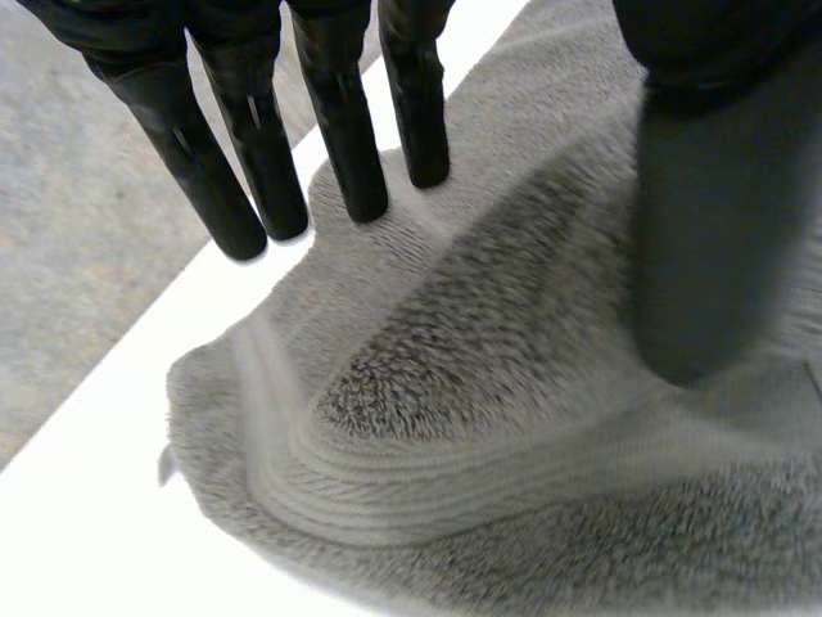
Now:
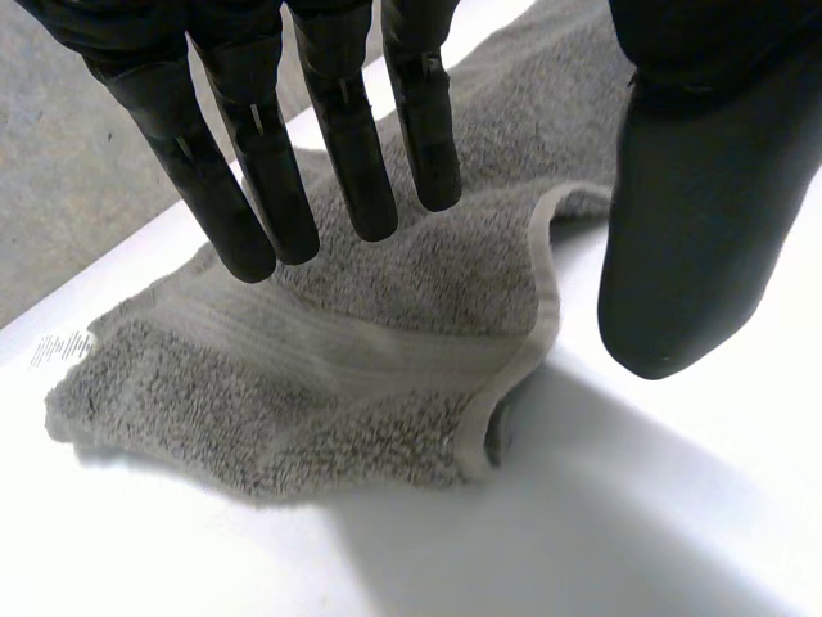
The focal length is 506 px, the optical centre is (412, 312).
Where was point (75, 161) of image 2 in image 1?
[88, 228]
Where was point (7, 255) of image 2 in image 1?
[35, 344]
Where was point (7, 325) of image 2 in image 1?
[48, 419]
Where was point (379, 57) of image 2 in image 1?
[377, 58]
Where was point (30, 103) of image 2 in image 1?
[31, 176]
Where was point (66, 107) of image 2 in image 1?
[69, 173]
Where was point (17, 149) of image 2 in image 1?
[26, 228]
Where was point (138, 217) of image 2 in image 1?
[163, 276]
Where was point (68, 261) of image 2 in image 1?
[100, 337]
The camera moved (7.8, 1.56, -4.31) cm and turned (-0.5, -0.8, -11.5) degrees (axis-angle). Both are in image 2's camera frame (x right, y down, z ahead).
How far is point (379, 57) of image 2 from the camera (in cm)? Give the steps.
Same point in image 1: (377, 58)
Lens distortion: small
Without the rotation = (377, 58) rotated by (0.5, 0.8, 11.5) degrees = (436, 51)
Shift in x = 436 − 379 = 57 px
Pixels from centre = 436 − 412 = 24 px
Depth = (focal length × move right − pixels from centre × move ahead) / shift = (506 × 7.8 − 24 × (-4.31)) / 57 = (3946.8 − (-103.44)) / 57 = 4050.24 / 57 = 71.1 cm
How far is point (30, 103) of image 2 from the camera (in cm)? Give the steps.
Same point in image 1: (31, 176)
Lens distortion: small
Without the rotation = (31, 176) rotated by (0.5, 0.8, 11.5) degrees = (76, 101)
Shift in x = 76 − 30 = 46 px
Pixels from centre = 76 − 412 = -336 px
Depth = (focal length × move right − pixels from centre × move ahead) / shift = (506 × 7.8 − (-336) × (-4.31)) / 46 = (3946.8 − 1448.16) / 46 = 2498.64 / 46 = 54.3 cm
